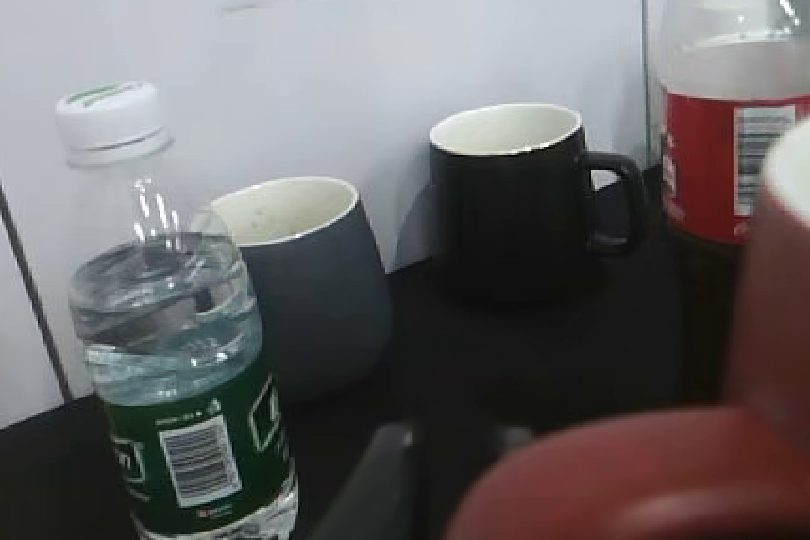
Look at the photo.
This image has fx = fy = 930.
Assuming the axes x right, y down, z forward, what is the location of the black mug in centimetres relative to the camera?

3.8, -3.7, 42.9

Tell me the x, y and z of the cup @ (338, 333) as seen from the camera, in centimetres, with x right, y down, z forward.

-4.0, 3.8, 39.9

